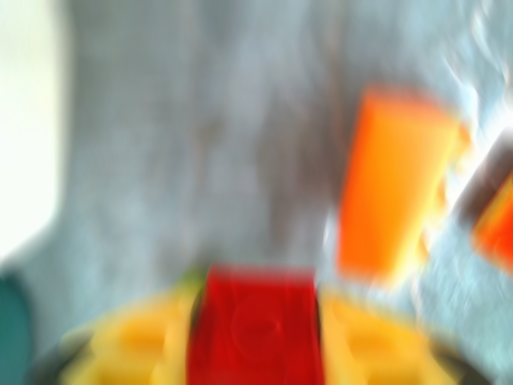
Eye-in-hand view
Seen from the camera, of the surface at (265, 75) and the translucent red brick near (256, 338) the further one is the surface at (265, 75).
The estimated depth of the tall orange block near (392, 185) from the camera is 77 millimetres.
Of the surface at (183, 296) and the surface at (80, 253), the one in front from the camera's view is the surface at (183, 296).
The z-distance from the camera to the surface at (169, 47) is 108 millimetres.
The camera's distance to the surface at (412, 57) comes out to 91 millimetres.
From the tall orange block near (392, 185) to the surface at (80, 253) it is 160 millimetres.
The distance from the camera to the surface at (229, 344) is 77 millimetres.
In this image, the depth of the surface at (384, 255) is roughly 86 millimetres.
